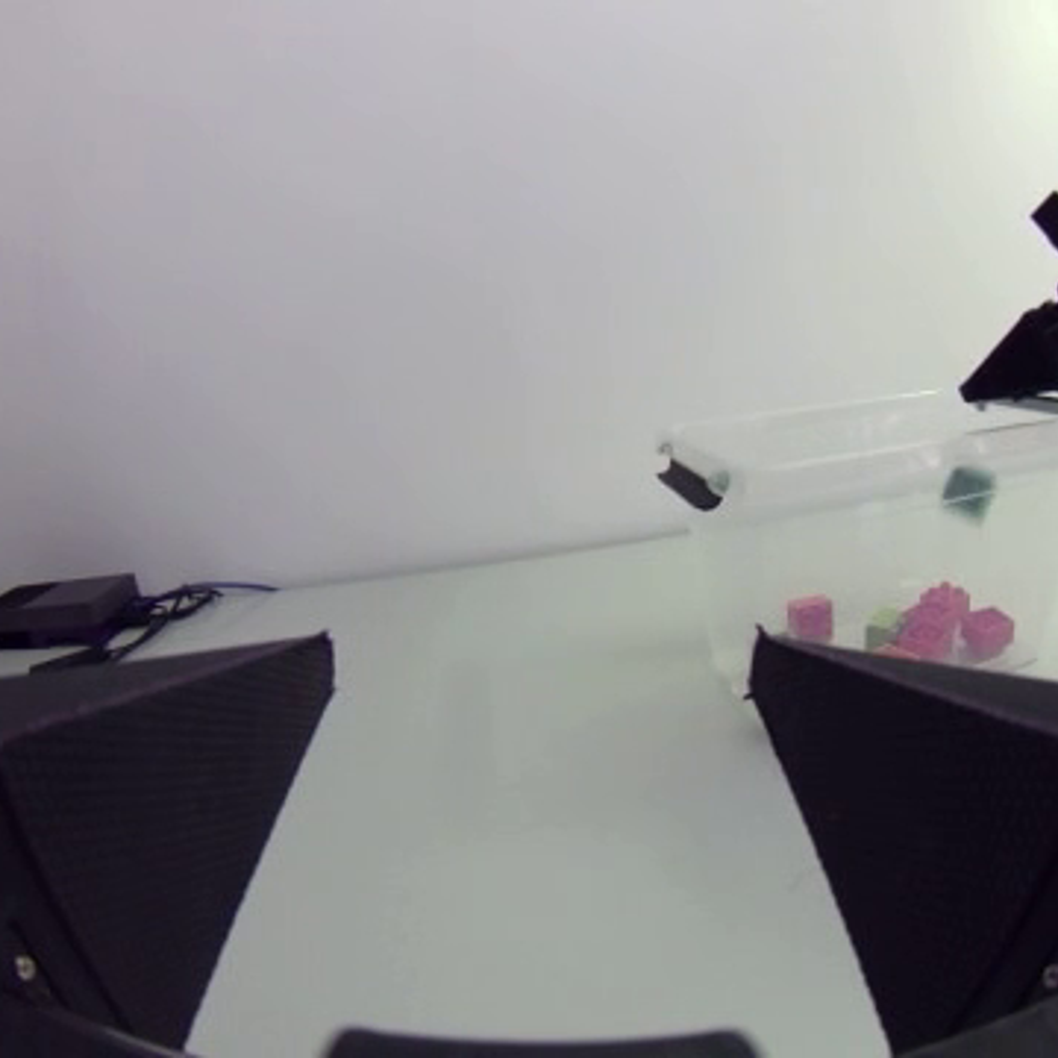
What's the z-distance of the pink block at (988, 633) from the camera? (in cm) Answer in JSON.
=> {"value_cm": 36.4}
